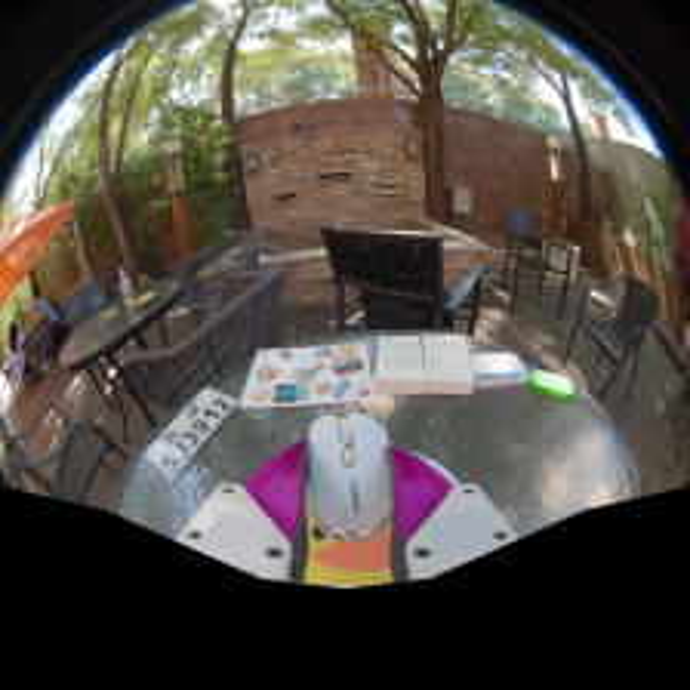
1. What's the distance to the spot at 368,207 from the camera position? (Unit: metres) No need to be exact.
Roughly 3.50 m.
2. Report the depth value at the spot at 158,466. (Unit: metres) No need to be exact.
The depth is 0.28 m.
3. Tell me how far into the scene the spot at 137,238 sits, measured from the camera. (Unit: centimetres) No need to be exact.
The depth is 295 cm.
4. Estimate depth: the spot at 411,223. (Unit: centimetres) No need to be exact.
Maybe 357 cm.
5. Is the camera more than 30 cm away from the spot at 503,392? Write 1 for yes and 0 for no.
1
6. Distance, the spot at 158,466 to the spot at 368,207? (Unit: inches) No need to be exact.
My estimate is 153 in.
